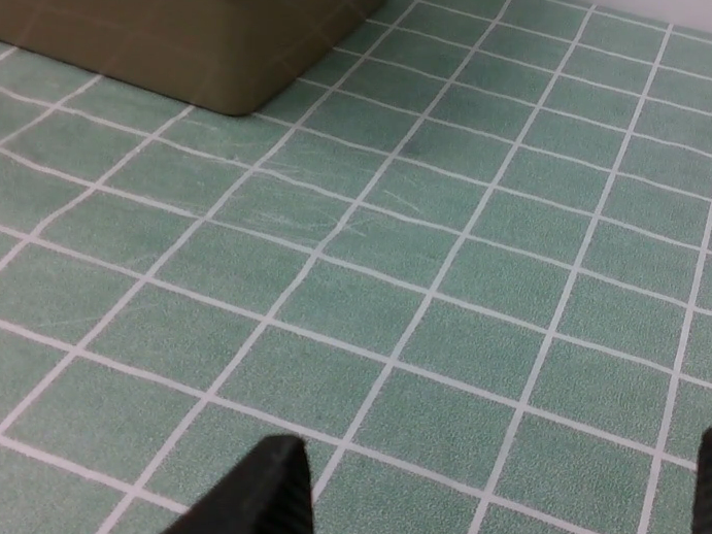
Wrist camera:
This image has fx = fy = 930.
Operator: How far into the scene is pixel (595,23), counting from the camera?
A: 544 mm
B: 953 mm
Robot: A: 544 mm
Operator: How much farther into the scene does pixel (116,323) lie than pixel (499,519)?
A: 57 mm
B: 37 mm
Robot: A: 57 mm
Operator: What's the straight distance from the box at (137,5) over to pixel (116,323)?
A: 257 mm
B: 797 mm
C: 453 mm
D: 146 mm
Robot: D: 146 mm
Operator: Does the box at (137,5) fall at a range of less than 300 mm from the camera?
A: No
B: Yes
Robot: A: No
Operator: How much distance separates the camera from pixel (162,276)?
A: 733 mm
B: 356 mm
Robot: B: 356 mm
Operator: Give me the range from the camera to pixel (345,166).
A: 416 mm
B: 1546 mm
C: 2979 mm
D: 802 mm
Robot: A: 416 mm
